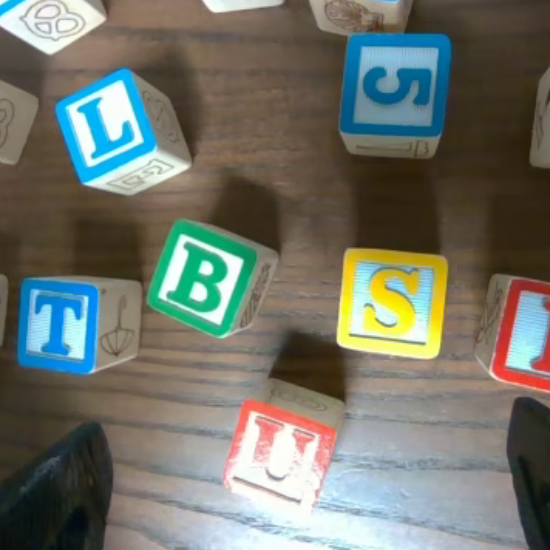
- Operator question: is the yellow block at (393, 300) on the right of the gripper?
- Yes
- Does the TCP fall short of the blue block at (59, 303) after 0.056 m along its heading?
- Yes
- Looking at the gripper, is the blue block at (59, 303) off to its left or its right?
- Left
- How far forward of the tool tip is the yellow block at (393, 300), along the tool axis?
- 58 mm
